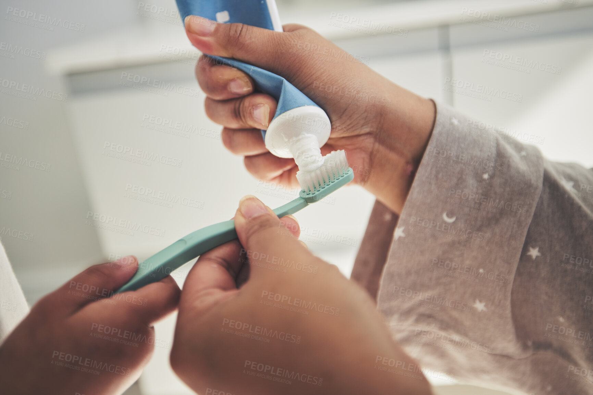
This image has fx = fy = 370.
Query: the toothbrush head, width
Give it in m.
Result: About 0.014m, judging by the image.
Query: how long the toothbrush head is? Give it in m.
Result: 0.029m or so.
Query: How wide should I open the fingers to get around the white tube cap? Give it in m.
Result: Probably around 0.034m.
